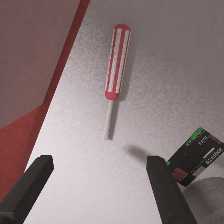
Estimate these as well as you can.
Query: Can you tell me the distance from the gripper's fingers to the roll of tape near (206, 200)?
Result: 0.183 meters
